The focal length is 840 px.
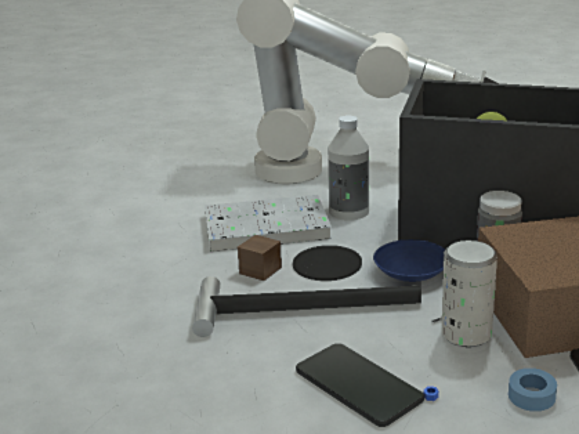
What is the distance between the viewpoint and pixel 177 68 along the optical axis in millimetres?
2272

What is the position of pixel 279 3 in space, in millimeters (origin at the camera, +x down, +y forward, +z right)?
(-359, 1408, -16)

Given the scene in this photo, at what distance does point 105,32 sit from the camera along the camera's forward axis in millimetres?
2661

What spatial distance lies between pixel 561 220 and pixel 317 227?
38.7 cm

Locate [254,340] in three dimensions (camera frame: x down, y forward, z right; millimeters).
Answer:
(157, 1093, -42)

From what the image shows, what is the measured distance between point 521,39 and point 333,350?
174.8 centimetres

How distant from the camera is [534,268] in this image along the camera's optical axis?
3.367ft

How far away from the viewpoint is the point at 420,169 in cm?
121.9

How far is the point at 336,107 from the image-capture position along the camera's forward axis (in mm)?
1941

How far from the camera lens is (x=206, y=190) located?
153.4 centimetres

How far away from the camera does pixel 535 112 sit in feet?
4.340

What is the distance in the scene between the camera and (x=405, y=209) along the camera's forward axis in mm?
1253

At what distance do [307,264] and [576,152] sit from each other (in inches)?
16.84
